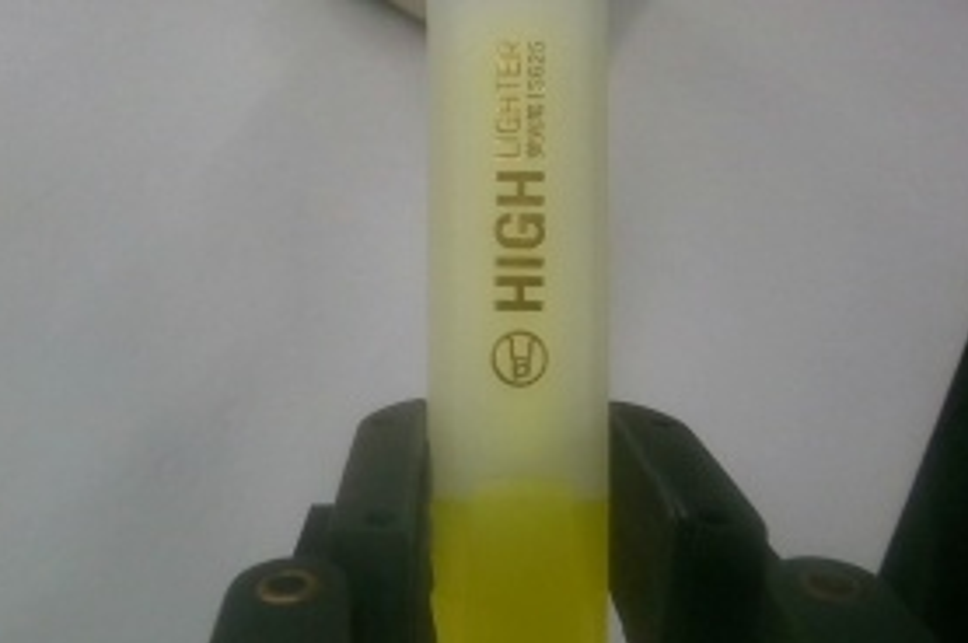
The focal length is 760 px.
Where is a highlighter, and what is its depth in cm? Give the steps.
Pixel: (518, 113)
Edge pixels: (428, 403), (606, 403)
Size in the image = 606 - 428 = 178 px
Real size: about 2.1 cm
Depth = focal length * real size / size in the image = 760 * 2.1 / 178 = 9.0 cm
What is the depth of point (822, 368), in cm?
20.5
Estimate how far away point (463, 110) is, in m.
0.085
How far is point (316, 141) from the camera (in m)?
0.209
